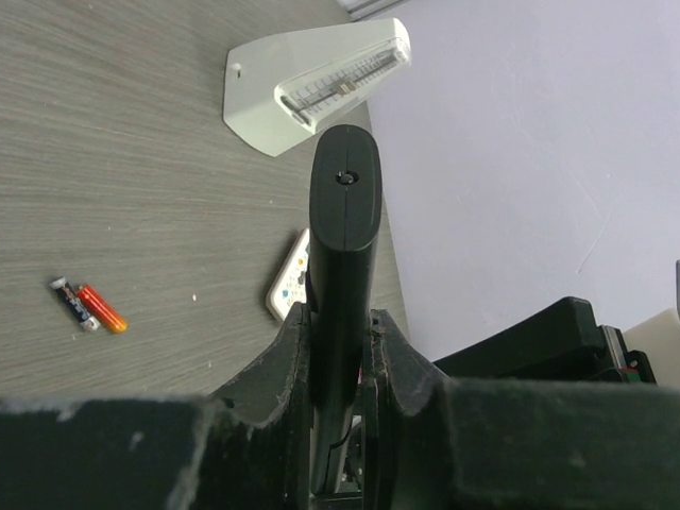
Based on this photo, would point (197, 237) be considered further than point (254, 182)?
No

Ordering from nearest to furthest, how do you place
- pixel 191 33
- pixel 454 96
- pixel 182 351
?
1. pixel 182 351
2. pixel 191 33
3. pixel 454 96

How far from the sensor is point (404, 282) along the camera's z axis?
89.9 cm

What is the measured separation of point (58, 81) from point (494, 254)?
27.42 inches

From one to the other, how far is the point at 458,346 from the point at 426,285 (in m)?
0.129

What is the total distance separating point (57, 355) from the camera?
0.303m

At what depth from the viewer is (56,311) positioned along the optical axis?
308 millimetres

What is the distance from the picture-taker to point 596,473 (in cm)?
3.1

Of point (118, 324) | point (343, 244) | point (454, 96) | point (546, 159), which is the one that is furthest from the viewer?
point (454, 96)

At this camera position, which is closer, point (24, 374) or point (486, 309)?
point (24, 374)

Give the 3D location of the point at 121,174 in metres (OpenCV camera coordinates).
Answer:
(-0.175, -0.065, 0.373)

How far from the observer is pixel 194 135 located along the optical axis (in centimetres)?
45.5

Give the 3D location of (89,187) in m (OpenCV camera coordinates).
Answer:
(-0.187, -0.050, 0.347)

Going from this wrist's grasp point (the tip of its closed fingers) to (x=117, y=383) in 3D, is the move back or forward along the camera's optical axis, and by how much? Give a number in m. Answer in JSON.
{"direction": "forward", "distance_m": 0.187}

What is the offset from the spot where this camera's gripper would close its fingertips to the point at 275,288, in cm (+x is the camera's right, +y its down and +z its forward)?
(-7.0, 1.7, 34.4)

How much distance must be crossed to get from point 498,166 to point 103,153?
661mm

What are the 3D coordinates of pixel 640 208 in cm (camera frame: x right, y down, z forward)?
(48.4, -7.4, 71.8)

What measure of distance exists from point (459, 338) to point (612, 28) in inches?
23.01

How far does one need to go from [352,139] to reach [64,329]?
292mm

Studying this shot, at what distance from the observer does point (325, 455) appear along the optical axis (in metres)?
0.154

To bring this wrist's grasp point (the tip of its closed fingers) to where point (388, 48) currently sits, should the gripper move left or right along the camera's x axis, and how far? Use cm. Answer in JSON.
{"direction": "right", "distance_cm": 4.6}

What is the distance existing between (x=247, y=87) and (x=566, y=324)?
16.80 inches

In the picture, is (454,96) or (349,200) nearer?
(349,200)

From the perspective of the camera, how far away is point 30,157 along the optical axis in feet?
1.023

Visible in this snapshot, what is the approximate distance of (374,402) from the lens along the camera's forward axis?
0.083m

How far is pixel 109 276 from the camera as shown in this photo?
1.137 ft

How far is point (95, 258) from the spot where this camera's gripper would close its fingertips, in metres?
0.262
